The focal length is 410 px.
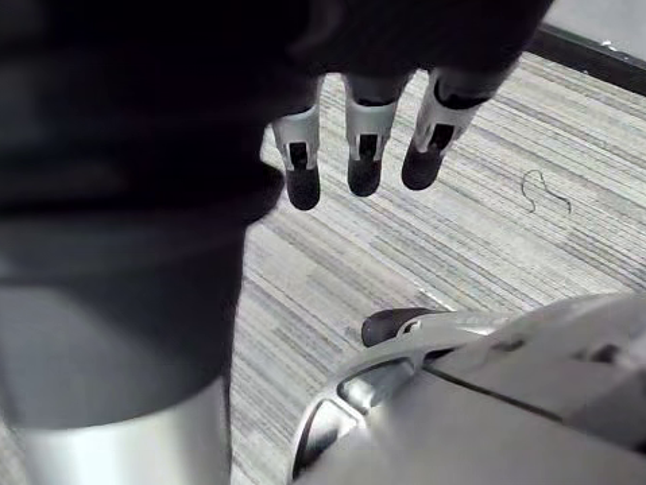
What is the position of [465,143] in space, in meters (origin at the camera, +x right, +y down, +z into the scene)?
(0.224, -0.155, 0.662)

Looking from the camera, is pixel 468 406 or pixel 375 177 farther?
pixel 375 177

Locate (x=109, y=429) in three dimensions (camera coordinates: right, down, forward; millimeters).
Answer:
(-32, 28, 59)

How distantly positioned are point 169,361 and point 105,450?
16 millimetres

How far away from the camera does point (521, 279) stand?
585mm

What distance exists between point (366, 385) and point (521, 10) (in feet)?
0.390

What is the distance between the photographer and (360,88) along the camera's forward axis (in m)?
0.126

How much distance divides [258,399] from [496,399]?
607 mm

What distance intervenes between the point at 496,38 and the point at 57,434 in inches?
3.91

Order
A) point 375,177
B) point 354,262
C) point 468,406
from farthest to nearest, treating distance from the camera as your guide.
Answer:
point 354,262 → point 375,177 → point 468,406

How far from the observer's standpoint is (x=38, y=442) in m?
0.058

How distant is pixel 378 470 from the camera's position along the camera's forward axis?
9.7cm

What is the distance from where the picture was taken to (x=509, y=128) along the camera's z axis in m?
0.648

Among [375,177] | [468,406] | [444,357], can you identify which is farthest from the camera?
[375,177]

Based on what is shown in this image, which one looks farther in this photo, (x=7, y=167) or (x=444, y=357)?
(x=444, y=357)

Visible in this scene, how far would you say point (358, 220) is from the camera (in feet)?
2.238

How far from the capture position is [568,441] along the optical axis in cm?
8.2

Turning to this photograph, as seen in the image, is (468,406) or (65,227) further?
(468,406)

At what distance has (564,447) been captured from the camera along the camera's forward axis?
8.1 cm

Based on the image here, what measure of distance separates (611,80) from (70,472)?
0.752 m

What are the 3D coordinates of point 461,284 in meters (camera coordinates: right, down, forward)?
(0.204, 0.063, 0.606)

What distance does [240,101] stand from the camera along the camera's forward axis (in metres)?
0.053

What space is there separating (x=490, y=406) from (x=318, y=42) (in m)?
0.090
